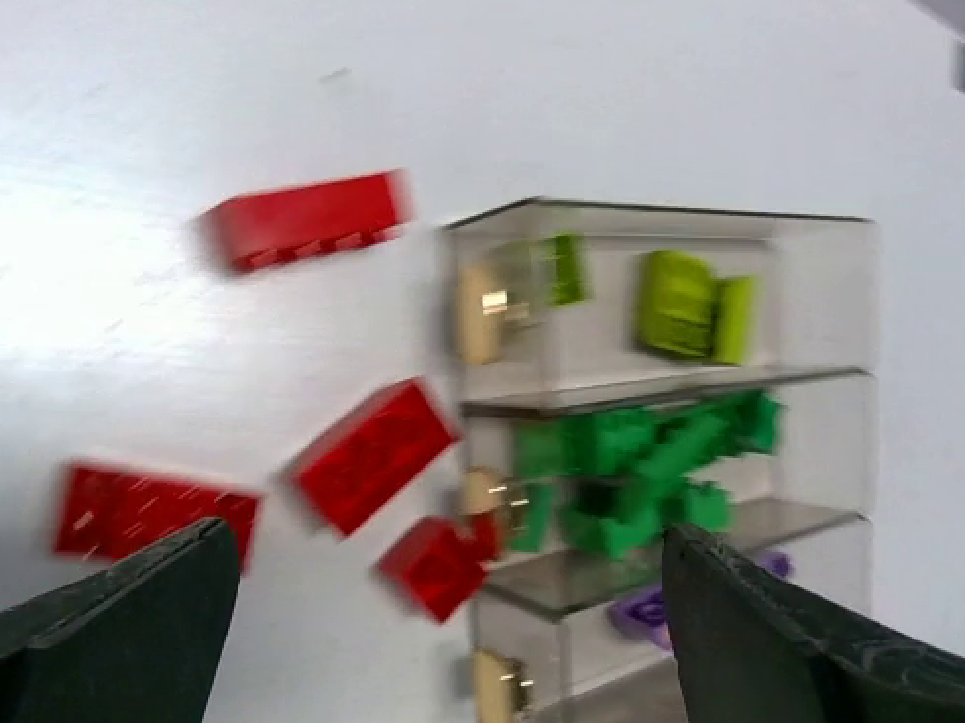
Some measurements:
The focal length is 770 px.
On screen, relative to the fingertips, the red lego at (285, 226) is higher.
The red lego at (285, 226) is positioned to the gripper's left.
